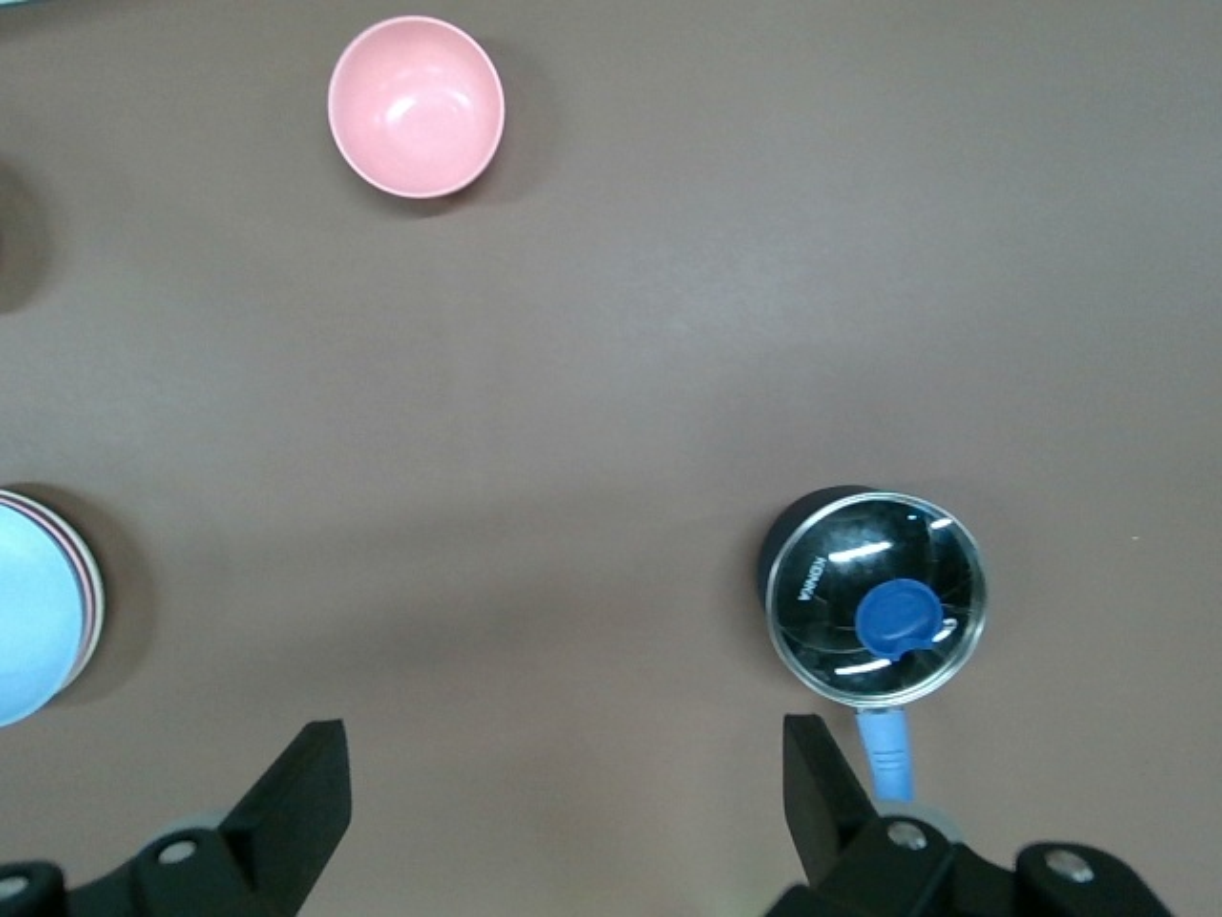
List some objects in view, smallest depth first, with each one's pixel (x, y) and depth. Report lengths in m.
glass pot lid: [869, 597], 0.531 m
pink bowl: [417, 107], 0.608 m
light blue bowl: [42, 597], 0.645 m

